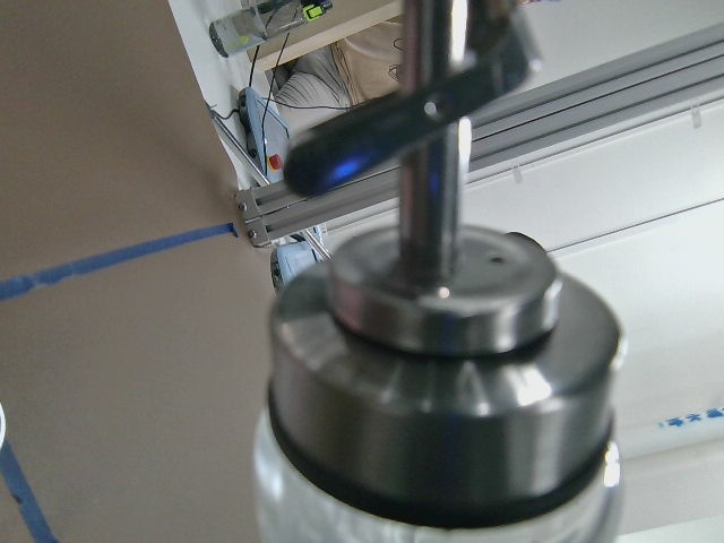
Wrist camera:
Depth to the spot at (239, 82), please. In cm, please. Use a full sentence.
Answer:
The z-distance from the camera to the spot at (239, 82) is 106.9 centimetres.
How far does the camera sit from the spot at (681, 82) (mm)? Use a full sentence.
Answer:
The estimated depth of the spot at (681, 82) from the camera is 497 millimetres.
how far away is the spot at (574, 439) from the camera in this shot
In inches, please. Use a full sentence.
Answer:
From the viewpoint of this photo, the spot at (574, 439) is 6.0 inches away.
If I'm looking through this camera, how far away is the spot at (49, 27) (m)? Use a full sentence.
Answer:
Measured from the camera, the spot at (49, 27) is 0.388 metres away.
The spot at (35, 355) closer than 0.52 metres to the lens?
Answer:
yep
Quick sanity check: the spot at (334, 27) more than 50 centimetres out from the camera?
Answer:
yep
